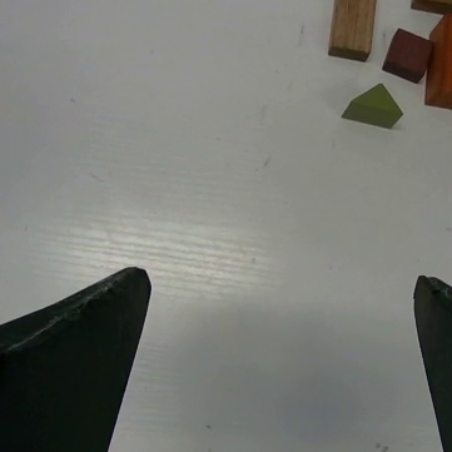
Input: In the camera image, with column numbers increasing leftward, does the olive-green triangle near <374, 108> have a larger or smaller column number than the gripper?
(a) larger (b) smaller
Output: b
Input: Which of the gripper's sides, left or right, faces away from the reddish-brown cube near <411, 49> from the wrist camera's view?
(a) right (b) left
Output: b
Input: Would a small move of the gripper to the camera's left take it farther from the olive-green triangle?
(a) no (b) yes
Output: b
